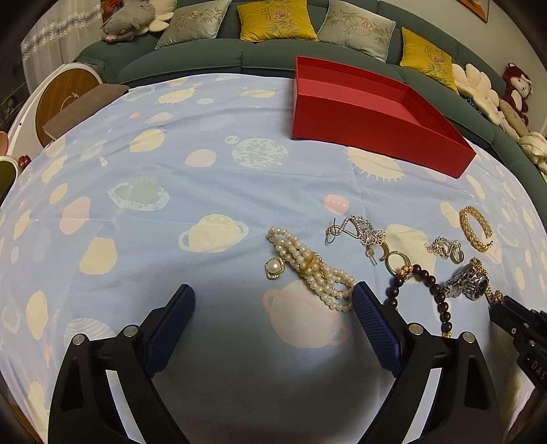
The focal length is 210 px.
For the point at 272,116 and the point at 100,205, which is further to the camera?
the point at 272,116

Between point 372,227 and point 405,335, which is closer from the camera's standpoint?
point 405,335

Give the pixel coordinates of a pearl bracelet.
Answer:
(307, 266)

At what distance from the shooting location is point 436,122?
235mm

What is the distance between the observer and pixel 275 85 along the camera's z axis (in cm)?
29.6

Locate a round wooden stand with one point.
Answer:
(65, 99)

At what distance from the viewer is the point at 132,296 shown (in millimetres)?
106

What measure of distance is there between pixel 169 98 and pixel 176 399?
37.7 centimetres

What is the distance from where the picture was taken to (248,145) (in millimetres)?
193

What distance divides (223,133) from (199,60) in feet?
2.663

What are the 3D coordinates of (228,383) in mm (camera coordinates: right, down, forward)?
(-24, 80, 87)

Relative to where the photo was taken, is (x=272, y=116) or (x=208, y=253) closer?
(x=208, y=253)

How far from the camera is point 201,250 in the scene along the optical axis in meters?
0.129

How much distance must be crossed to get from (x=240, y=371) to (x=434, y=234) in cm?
18.2

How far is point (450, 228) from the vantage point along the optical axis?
6.04 inches

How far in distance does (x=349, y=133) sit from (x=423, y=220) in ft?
0.363

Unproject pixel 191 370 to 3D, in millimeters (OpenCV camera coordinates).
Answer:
(-44, 75, 89)

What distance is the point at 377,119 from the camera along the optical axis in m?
0.168

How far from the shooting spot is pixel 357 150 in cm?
20.0
